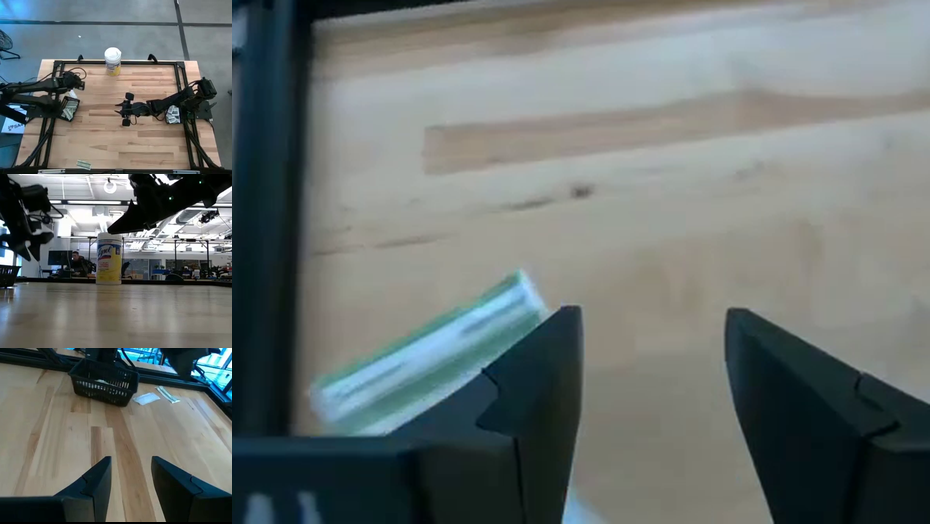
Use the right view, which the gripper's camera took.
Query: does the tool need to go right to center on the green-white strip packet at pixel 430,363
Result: no
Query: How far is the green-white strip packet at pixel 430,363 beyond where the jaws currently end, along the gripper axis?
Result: 0.075 m
